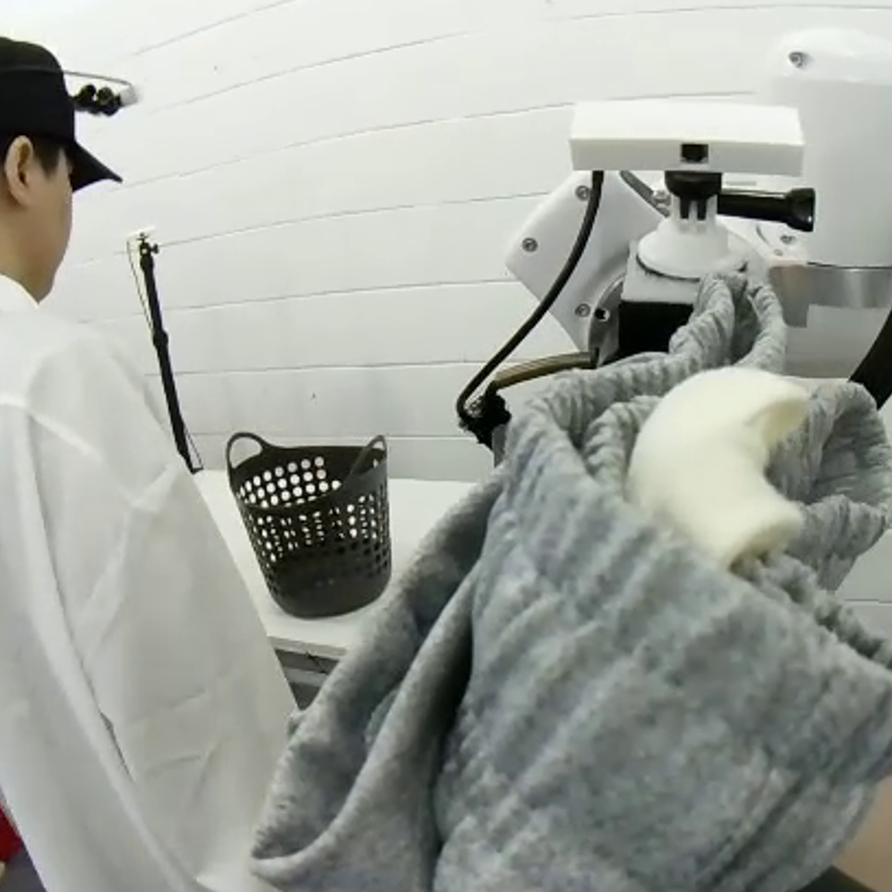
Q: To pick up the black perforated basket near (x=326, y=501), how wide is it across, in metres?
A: 0.204 metres
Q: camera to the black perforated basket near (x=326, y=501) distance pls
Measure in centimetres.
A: 105.5 centimetres
